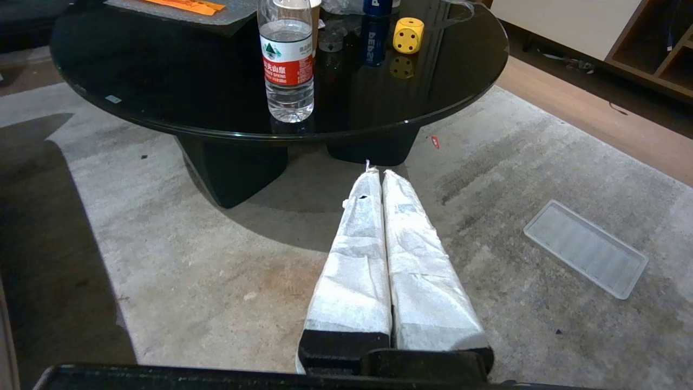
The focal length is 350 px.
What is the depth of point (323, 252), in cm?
85.7
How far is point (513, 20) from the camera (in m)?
1.649
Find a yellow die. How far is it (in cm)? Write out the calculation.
Location: (407, 38)
Edges: (394, 33), (422, 38)
Apparent span = sqrt((422 - 394)^2 + (38 - 33)^2) = 28 px
Physical span ≈ 5.2 cm
Distance = focal length * physical span / apparent span = 350 * 5.2 / 28 = 65.0 cm
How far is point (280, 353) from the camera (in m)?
0.698
